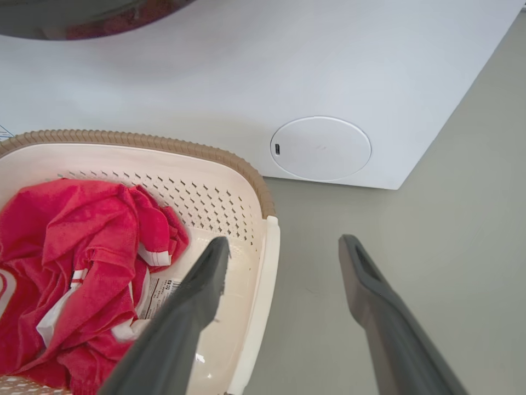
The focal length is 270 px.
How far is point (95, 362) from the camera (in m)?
0.22
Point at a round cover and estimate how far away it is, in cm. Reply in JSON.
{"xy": [320, 148], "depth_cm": 27.8}
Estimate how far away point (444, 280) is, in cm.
31.0
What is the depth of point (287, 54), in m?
0.19
